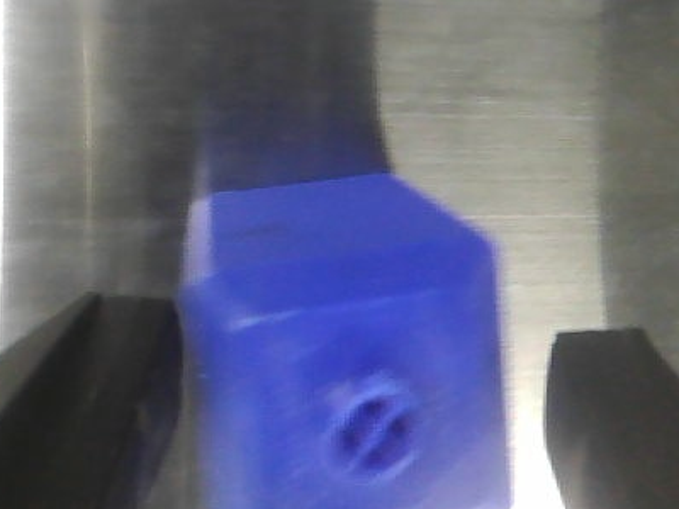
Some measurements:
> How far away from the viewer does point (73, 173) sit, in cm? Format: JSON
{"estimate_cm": 16.2}
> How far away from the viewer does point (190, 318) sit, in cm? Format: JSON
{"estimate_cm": 11.8}
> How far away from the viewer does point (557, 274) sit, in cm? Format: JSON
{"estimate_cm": 18.7}
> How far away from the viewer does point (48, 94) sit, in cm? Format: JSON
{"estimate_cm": 15.9}
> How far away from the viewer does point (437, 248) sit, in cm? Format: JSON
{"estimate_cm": 11.7}
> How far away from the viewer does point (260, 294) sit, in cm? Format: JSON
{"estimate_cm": 11.0}
